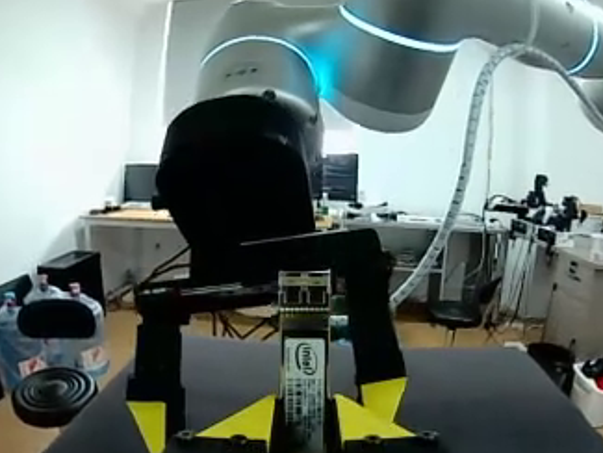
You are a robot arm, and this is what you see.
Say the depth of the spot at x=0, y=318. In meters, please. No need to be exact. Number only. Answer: 1.45
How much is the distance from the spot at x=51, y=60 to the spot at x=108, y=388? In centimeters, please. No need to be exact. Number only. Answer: 251
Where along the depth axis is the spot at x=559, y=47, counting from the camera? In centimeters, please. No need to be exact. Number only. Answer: 26
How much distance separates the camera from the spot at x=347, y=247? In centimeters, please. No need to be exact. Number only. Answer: 19
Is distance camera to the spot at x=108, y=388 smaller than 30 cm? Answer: No.
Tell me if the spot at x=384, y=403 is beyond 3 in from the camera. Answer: Yes.
